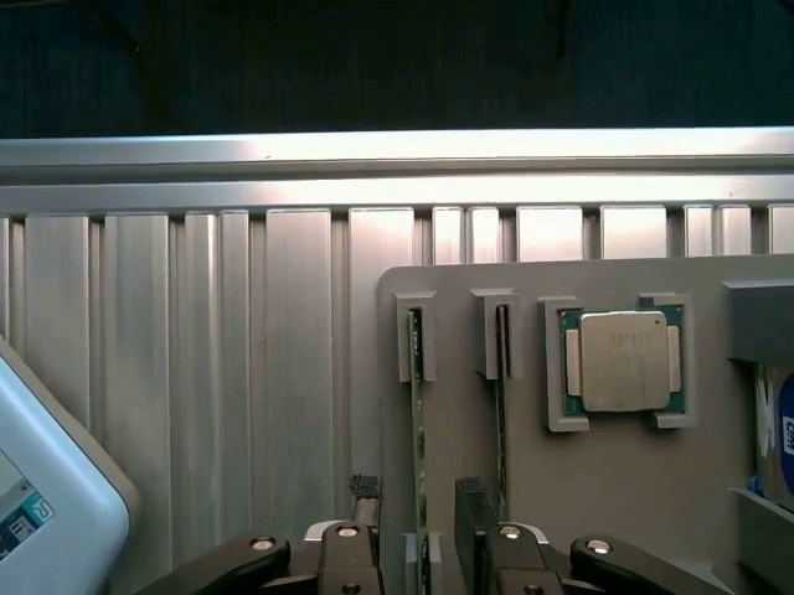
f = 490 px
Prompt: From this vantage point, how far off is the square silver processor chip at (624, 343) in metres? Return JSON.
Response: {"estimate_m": 0.209}

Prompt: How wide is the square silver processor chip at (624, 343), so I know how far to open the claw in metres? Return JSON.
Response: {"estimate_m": 0.037}

